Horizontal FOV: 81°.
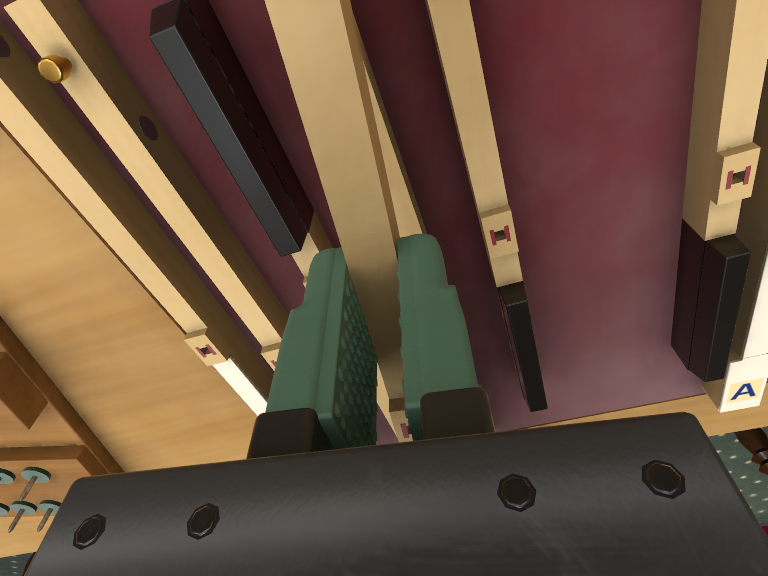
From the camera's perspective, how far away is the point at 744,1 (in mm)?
146

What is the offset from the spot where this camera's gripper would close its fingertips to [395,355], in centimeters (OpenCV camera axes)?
(0.3, 1.9, 0.3)

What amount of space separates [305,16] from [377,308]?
2.74 inches

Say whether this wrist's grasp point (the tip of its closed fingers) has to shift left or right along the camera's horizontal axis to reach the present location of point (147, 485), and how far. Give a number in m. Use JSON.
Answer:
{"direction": "left", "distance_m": 0.037}

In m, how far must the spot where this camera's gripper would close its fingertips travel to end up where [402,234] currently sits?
0.075

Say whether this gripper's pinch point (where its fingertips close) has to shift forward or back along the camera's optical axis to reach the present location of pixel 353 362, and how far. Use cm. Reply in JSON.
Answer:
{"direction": "back", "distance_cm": 2.9}

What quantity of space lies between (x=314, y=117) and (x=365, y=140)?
0.036 ft

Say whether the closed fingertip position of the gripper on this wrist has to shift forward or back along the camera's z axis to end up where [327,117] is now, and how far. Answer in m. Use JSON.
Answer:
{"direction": "back", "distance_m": 0.041}

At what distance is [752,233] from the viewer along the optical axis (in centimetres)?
21.4

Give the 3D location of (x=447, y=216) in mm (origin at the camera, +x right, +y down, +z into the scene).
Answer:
(31, -35, 219)

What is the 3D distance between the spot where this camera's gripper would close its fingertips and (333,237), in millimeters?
102

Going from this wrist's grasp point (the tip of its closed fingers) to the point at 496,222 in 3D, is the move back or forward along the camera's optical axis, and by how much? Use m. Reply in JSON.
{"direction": "forward", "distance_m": 0.061}

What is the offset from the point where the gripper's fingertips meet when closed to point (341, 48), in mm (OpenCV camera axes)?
(-8, -45, -49)

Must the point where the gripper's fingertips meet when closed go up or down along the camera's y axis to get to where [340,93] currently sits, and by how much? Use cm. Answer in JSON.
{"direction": "up", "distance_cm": 3.9}

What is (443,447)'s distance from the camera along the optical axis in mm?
64

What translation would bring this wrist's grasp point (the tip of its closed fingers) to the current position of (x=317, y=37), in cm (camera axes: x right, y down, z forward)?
(-1.3, -4.6, -5.0)

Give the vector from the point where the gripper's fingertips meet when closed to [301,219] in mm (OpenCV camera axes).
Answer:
(-37, -31, 65)

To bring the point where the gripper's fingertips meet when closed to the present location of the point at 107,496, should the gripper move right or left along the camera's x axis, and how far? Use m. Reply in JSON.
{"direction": "left", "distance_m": 0.043}

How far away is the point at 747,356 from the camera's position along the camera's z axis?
25.1 cm
